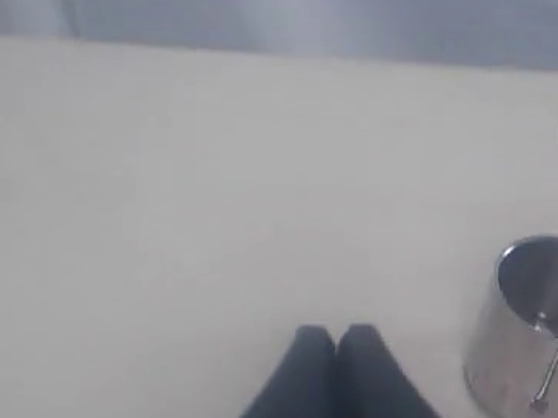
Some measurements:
From the lens, the spot at <535, 23> is about 845 millimetres away.
Relative to the camera, the spot at <142, 0> sits at a depth of 819 millimetres.
From where the picture was taken, the spot at <403, 152> is about 548 millimetres away.
Along the camera's viewing axis, the spot at <346, 43> is 850 millimetres out.
As the crow flies, the spot at <535, 23> to the spot at <352, 152> is 420 millimetres.
Seen from the camera, of the spot at <368, 391> and the spot at <116, 88> the further one is the spot at <116, 88>.
The distance from the camera to the spot at <352, 152> is 545 millimetres.
The Euclidean distance from the spot at <403, 152> to the spot at <368, 391> measures 466 millimetres.
